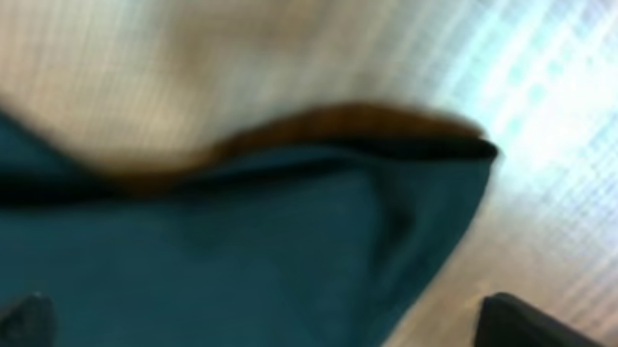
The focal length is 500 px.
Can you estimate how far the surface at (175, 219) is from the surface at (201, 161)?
2.8 cm

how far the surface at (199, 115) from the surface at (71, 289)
10.1 cm

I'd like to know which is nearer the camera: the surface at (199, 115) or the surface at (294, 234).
The surface at (199, 115)

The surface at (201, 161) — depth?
17.5 cm

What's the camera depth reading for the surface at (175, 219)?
18.7 cm

